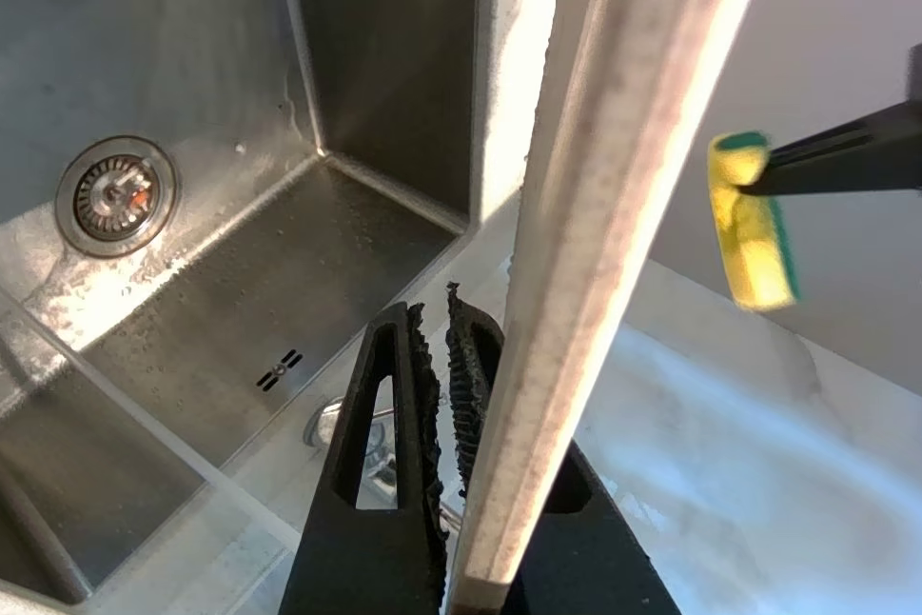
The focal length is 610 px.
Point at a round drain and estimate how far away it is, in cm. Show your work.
Location: (114, 201)
Edges: (70, 242), (161, 151)
Apparent span = sqrt((161 - 70)^2 + (242 - 151)^2) = 129 px
Real span: about 11.5 cm
Depth = focal length * real span / apparent span = 610 * 11.5 / 129 = 54.4 cm
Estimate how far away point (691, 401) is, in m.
0.64
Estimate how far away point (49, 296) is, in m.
0.54
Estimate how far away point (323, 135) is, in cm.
69.1
